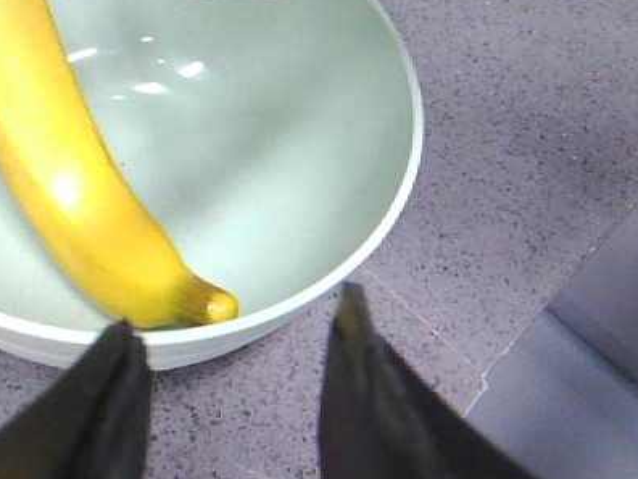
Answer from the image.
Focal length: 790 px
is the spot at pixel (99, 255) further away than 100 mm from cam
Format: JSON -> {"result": true}
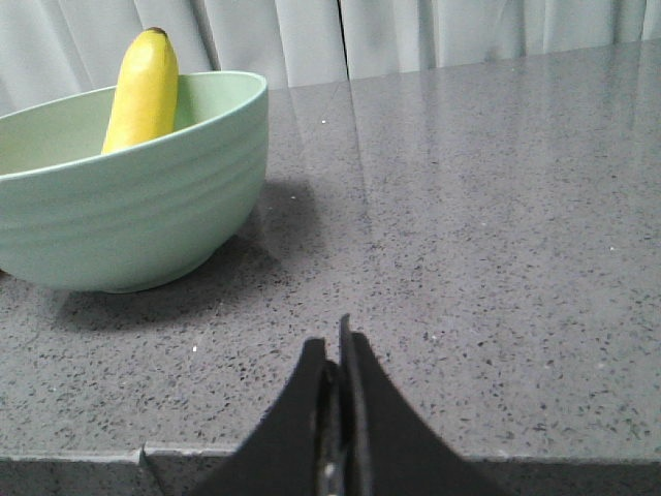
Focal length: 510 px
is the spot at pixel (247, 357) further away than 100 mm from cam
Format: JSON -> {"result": true}
